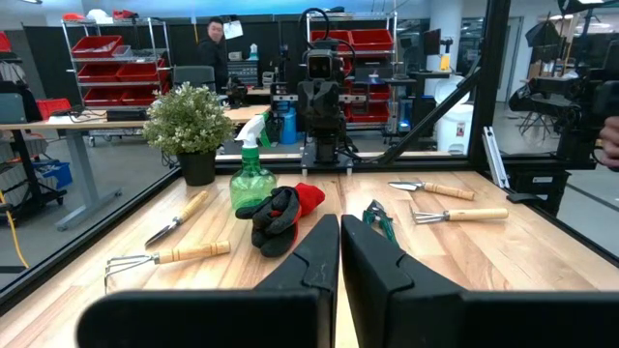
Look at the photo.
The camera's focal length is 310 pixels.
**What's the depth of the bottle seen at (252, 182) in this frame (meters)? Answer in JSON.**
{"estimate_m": 0.521}

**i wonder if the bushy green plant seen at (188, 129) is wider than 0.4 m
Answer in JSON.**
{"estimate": false}

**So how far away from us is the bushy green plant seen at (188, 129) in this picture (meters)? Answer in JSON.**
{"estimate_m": 0.617}

